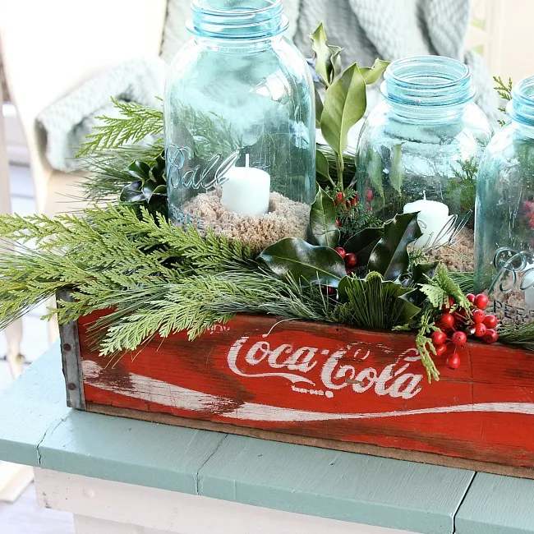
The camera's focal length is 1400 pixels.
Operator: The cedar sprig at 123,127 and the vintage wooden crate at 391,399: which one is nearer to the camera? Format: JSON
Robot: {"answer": "vintage wooden crate"}
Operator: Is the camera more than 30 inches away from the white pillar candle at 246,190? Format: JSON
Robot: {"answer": true}
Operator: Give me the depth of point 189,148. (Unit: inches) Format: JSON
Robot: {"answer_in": 46.8}
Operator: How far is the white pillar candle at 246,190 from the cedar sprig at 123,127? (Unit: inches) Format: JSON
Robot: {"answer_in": 8.3}
